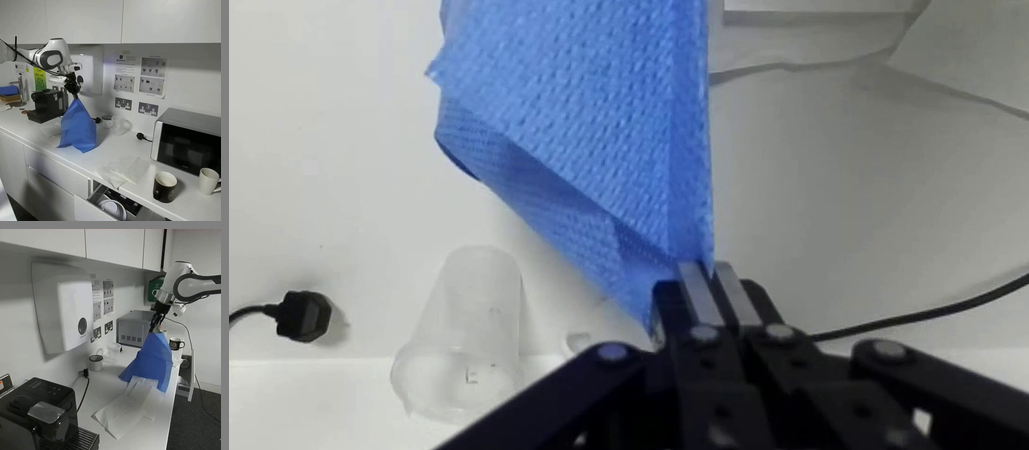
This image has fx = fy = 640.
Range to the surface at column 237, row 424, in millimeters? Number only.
603
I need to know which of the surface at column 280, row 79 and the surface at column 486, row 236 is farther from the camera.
surface at column 486, row 236
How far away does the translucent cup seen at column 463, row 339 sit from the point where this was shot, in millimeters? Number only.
475
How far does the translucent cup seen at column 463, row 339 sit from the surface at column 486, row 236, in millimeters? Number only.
112
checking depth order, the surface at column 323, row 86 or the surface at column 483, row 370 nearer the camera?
surface at column 323, row 86
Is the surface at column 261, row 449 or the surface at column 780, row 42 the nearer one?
surface at column 780, row 42
